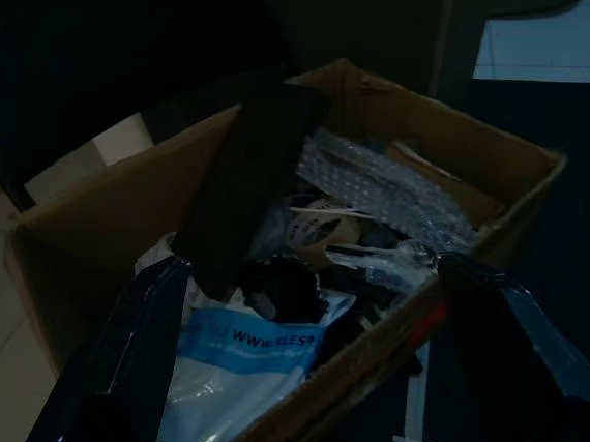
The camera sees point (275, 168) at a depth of 412 millimeters.
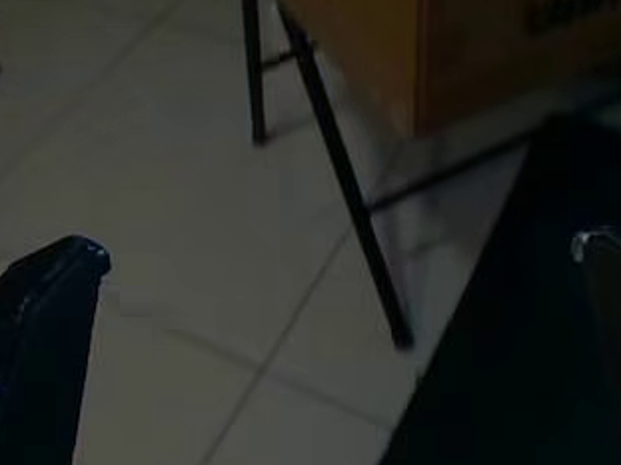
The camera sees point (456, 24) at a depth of 557 millimeters.
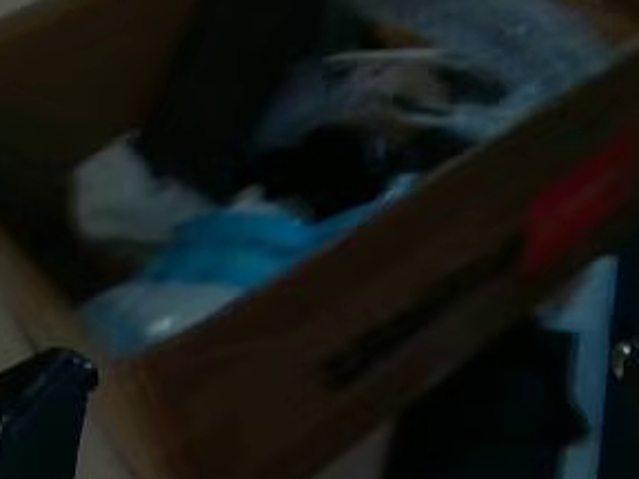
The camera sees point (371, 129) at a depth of 549 millimeters.
